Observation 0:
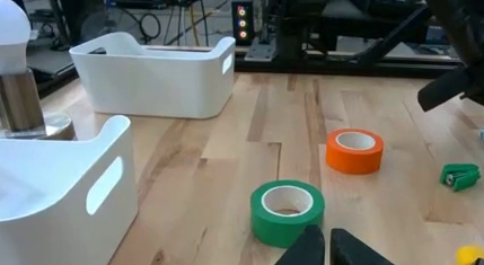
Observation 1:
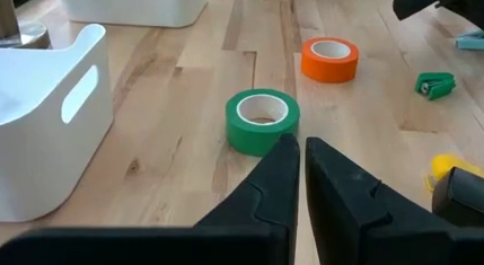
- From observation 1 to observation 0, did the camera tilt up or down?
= up
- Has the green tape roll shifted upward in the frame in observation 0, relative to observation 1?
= no
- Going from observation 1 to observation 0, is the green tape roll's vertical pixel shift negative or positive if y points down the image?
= positive
